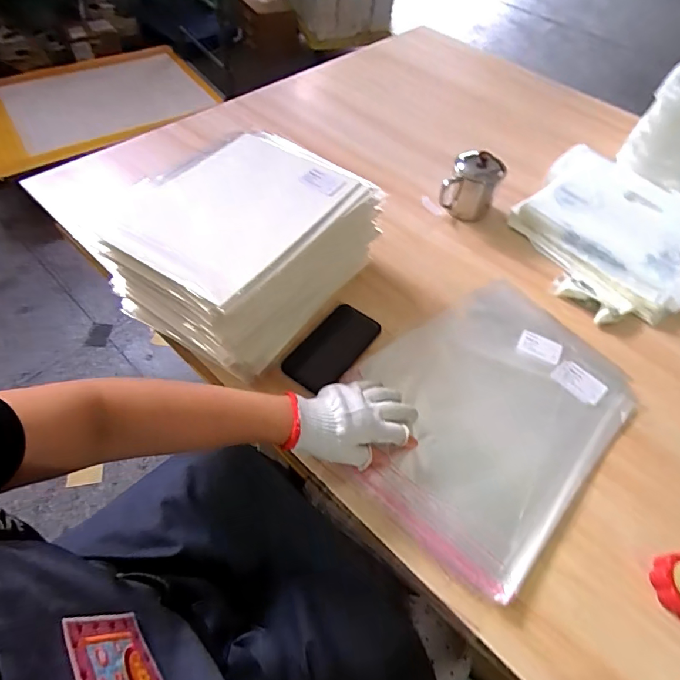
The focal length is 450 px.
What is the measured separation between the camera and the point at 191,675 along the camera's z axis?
1.075 ft

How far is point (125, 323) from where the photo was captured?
160.9 cm

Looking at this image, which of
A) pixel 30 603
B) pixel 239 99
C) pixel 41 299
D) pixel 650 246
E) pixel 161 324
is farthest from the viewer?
pixel 41 299

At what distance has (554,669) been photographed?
43.7 centimetres

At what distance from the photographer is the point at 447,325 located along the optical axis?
2.226 ft

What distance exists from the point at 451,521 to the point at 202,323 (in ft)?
1.185

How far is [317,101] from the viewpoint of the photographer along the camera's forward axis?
1142mm

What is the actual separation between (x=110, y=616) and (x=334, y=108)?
1.151 meters

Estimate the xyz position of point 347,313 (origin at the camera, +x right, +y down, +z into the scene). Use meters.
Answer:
(0.012, -0.040, 0.677)

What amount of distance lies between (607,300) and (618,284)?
0.148 feet

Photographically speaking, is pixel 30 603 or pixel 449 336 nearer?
pixel 30 603

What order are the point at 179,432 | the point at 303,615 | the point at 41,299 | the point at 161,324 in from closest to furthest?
the point at 179,432 < the point at 303,615 < the point at 161,324 < the point at 41,299

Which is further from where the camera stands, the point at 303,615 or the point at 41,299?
the point at 41,299

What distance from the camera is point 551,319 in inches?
27.42

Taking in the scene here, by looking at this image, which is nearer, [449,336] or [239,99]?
[449,336]

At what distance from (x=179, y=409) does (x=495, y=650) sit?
0.390 meters

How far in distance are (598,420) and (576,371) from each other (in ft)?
0.247

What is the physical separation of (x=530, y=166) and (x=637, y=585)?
3.192ft

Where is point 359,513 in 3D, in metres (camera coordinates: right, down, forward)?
(0.023, 0.199, 0.519)

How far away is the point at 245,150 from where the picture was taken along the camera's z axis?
65.1 cm

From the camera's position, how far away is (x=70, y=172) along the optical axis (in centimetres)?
80.7

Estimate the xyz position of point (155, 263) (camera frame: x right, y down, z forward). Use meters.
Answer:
(-0.208, -0.086, 0.510)

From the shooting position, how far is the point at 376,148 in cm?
111.4
